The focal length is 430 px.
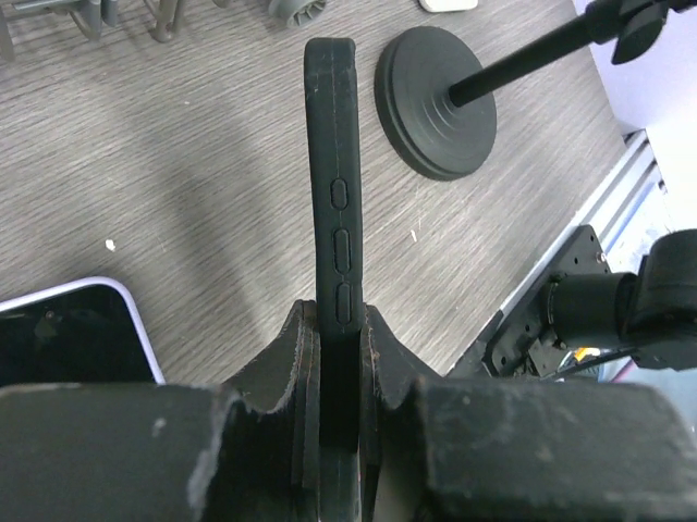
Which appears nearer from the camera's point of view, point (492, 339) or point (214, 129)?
point (214, 129)

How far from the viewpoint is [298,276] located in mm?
244

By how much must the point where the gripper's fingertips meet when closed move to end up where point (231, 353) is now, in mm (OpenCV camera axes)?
(-57, 28, 70)

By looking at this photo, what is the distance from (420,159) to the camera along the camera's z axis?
29.2 centimetres

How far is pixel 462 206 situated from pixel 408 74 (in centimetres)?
10.4

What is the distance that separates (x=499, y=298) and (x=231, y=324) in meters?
0.219

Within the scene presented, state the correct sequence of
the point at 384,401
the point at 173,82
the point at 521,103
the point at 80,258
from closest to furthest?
the point at 384,401, the point at 80,258, the point at 173,82, the point at 521,103

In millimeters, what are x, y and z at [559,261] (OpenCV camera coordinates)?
(189, -2, 384)

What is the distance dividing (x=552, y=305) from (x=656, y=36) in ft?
0.709

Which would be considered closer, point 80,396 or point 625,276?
point 80,396

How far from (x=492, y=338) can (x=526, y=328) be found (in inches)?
1.46

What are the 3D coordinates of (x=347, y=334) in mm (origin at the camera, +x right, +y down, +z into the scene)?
(0, 19, 113)

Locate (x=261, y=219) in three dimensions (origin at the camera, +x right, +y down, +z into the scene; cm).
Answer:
(-4.8, -2.4, 23.5)

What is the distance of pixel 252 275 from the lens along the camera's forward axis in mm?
229

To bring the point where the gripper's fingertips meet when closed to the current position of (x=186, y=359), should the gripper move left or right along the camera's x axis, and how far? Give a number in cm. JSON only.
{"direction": "left", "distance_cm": 7.6}

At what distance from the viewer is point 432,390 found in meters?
0.038

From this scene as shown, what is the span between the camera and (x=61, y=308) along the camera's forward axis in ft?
0.562

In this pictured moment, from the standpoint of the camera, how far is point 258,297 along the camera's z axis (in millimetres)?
230

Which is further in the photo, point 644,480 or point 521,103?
point 521,103

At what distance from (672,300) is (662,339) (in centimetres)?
2.6

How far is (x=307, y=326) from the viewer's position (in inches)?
4.64

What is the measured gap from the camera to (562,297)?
0.350m

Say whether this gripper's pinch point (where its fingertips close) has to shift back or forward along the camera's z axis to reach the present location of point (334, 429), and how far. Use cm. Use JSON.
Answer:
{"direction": "back", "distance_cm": 3.6}

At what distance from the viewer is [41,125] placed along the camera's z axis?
0.181m

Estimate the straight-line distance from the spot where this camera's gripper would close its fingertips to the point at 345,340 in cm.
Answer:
3.7

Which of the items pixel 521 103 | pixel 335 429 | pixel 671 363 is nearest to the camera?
pixel 335 429
